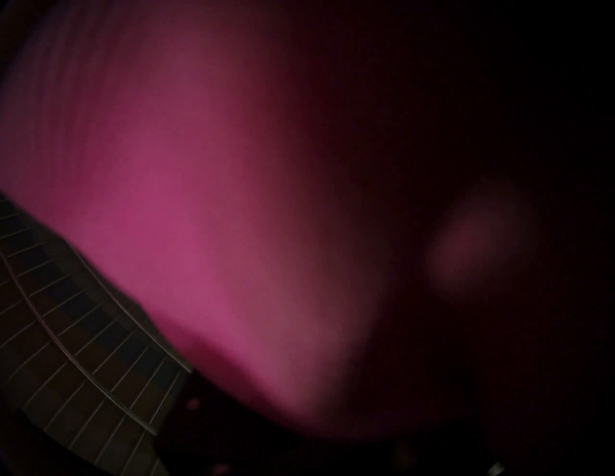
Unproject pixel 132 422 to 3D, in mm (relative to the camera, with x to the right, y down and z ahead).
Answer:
(-136, 145, 142)

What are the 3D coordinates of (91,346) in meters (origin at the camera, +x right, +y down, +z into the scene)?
(-0.176, 0.090, 0.156)

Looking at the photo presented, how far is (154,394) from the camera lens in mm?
176

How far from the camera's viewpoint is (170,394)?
18.8 cm

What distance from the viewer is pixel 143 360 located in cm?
19.1

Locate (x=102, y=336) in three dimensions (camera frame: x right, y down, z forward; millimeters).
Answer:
(-177, 87, 171)

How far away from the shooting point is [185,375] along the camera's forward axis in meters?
0.22

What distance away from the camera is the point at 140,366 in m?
0.18

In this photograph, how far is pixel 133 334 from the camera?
0.20 m

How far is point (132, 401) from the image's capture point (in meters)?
0.15

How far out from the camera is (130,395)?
0.16 meters

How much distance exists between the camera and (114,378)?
0.15 m
